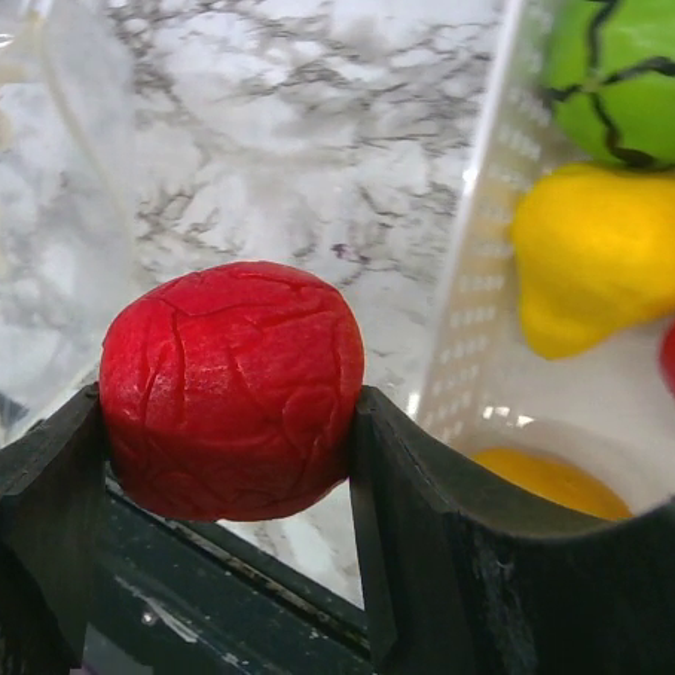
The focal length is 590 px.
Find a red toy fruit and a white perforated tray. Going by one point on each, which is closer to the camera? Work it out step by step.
Red toy fruit: at (232, 376), depth ≈ 11.6 cm
White perforated tray: at (598, 408), depth ≈ 26.8 cm
Depths: 11.6 < 26.8
Closer to the camera: red toy fruit
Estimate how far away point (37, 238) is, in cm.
51.4
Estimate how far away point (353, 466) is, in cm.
13.2
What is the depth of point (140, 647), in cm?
47.5
